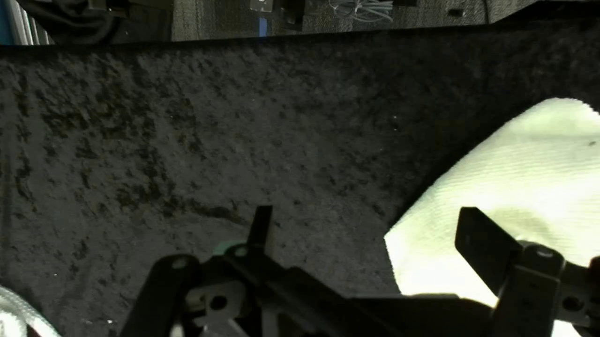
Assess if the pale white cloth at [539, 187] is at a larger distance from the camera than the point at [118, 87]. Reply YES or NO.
NO
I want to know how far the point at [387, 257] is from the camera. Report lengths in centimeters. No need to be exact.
The camera is 28 centimeters from the point at [387, 257].
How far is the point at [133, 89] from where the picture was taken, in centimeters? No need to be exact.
Somewhere near 27 centimeters.
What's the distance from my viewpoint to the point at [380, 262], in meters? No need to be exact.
Its depth is about 0.28 meters.
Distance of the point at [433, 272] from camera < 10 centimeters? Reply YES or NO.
NO
